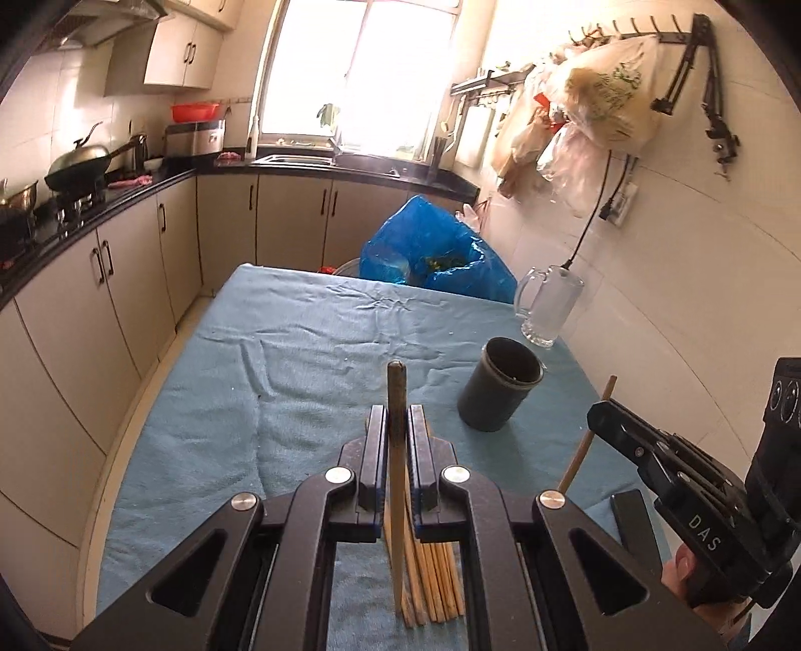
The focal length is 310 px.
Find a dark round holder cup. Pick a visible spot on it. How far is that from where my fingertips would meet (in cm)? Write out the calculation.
Where the fingertips would meet: at (397, 415), depth ≈ 13.1 cm
Dark round holder cup: at (499, 398), depth ≈ 34.0 cm
Ahead = object depth - fingertip depth = 34.0 - 13.1 = 20.9 cm
Right of the fingertips ≈ 11.8 cm
Down from the fingertips ≈ 3.9 cm
Straight-line distance = √(ahead² + right² + down²) = √(20.9² + 11.8² + 3.9²) = 24.3 cm
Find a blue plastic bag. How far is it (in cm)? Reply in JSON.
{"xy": [421, 247], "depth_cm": 86.6}
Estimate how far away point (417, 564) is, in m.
0.228
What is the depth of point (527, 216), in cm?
95.8
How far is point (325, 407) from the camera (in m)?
0.354
